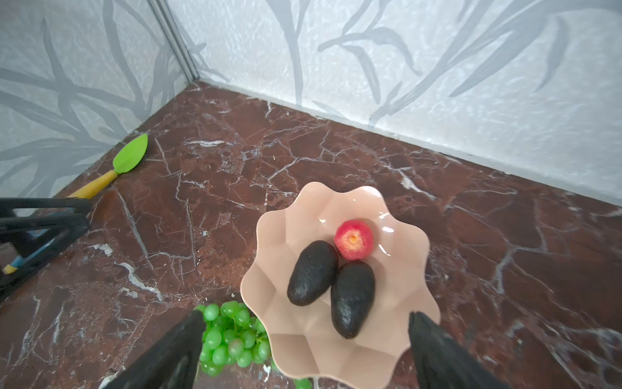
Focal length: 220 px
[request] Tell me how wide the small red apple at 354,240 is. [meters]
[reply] 0.056 meters
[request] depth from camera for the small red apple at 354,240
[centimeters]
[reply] 31.0 centimeters
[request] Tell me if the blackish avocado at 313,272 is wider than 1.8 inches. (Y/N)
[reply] Y
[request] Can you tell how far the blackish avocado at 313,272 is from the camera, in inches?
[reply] 11.6 inches
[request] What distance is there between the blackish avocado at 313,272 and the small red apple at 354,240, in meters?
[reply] 0.072 meters
